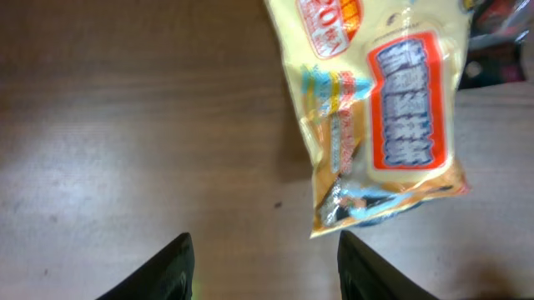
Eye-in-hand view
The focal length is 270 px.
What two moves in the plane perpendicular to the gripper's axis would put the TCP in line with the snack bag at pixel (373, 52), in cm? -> Right 6.5 centimetres / up 5.3 centimetres.
